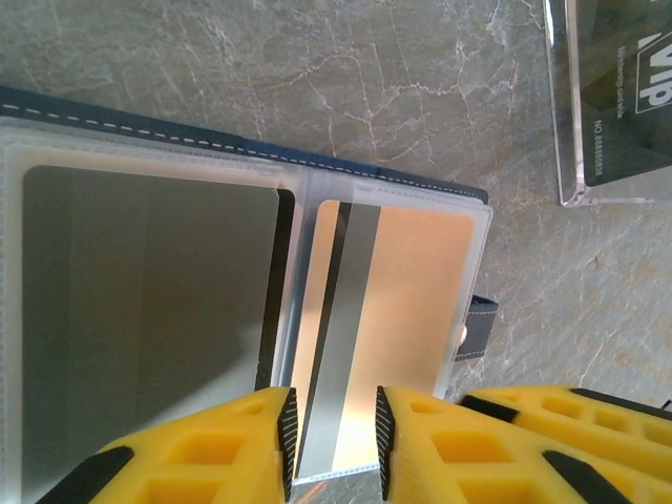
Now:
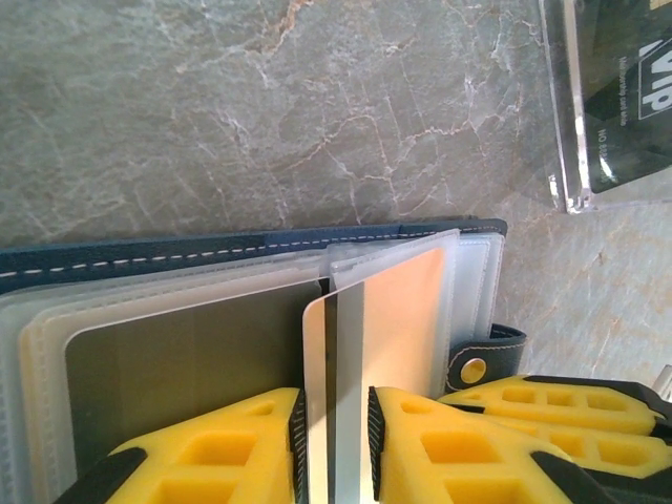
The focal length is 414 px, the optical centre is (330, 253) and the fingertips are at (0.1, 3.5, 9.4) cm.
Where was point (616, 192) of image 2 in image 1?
[615, 187]
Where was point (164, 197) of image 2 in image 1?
[149, 86]
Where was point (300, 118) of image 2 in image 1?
[285, 44]
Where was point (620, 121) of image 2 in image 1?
[616, 113]
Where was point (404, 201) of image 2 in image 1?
[383, 148]
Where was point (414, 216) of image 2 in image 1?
[392, 165]
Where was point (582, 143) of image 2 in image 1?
[578, 139]
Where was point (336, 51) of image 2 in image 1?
out of view
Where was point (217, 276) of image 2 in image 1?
[194, 159]
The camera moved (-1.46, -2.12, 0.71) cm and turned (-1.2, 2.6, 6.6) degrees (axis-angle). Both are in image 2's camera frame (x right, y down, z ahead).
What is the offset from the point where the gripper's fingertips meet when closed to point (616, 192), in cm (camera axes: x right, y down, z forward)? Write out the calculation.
In image 1: (615, 187)
Lens distortion: small
With the camera's turn undone = (615, 187) rotated by (1.2, -2.6, -6.6) degrees = (580, 150)
Disparity in y = 150 − 192 = -42 px
Pixels from centre = 150 − 253 = -103 px
Depth = (focal length × move down − pixels from centre × move ahead) / disparity = (414 × (-2.12) − (-103) × 0.71) / (-42) = (-877.68 − (-73.13)) / (-42) = -804.55 / (-42) = 19.2 cm
Right of the camera = (x − centre x) × depth / focal length = (616 − 330) × 19.2 / 414 = 13.3 cm
Down from the camera = (y − centre y) × depth / focal length = (192 − 253) × 19.2 / 414 = -2.8 cm
Offset = (right, down, depth) − fingertips = (13.3, -2.8, 19.2) − (0.1, 3.5, 9.4) = (13.2, -6.3, 9.8) cm
If I closed now, would that point be between the fingertips? no
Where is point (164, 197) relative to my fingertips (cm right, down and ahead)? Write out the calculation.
In image 1: (149, 86)
Lens distortion: small
With the camera's turn undone = (149, 86) rotated by (1.2, -2.6, -6.6) degrees = (105, 96)
Disparity in y = 96 − 197 = -101 px
Pixels from centre = 96 − 253 = -157 px
Depth = (focal length × move down − pixels from centre × move ahead) / disparity = (414 × (-2.12) − (-157) × 0.71) / (-101) = (-877.68 − (-111.47)) / (-101) = -766.21 / (-101) = 7.6 cm
Right of the camera = (x − centre x) × depth / focal length = (164 − 330) × 7.6 / 414 = -3.0 cm
Down from the camera = (y − centre y) × depth / focal length = (197 − 253) × 7.6 / 414 = -1.0 cm
Offset = (right, down, depth) − fingertips = (-3.0, -1.0, 7.6) − (0.1, 3.5, 9.4) = (-3.1, -4.5, -1.8) cm
If I closed now, would that point be between the fingertips? no
